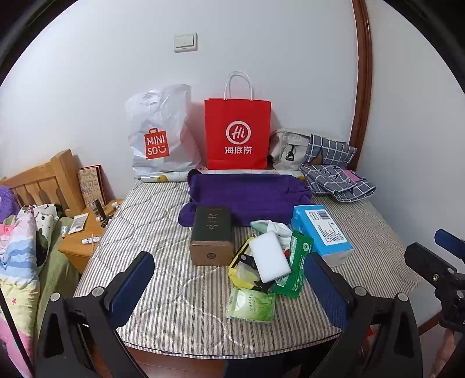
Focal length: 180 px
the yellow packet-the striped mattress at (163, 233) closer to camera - the yellow packet
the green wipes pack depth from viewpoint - 0.294 meters
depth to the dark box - 0.325 meters
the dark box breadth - 0.081 meters
